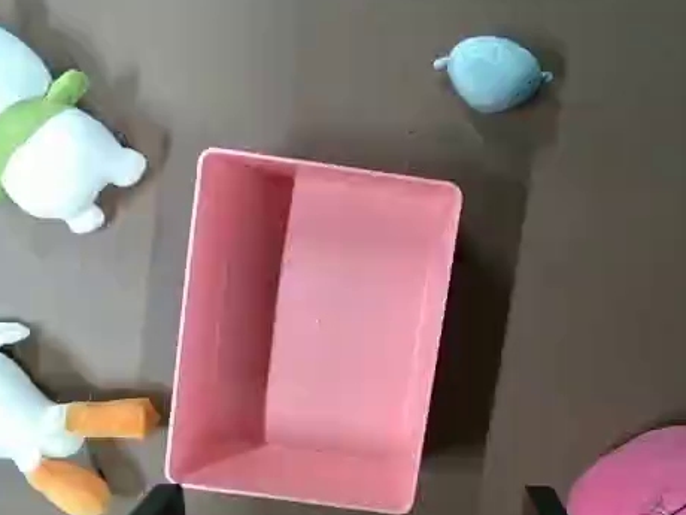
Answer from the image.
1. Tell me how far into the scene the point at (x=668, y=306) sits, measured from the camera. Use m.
I'd say 0.607 m.
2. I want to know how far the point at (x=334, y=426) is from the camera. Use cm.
It's roughly 63.6 cm from the lens.
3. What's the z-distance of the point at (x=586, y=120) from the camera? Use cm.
Maybe 60.3 cm.
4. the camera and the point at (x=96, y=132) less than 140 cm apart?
Yes
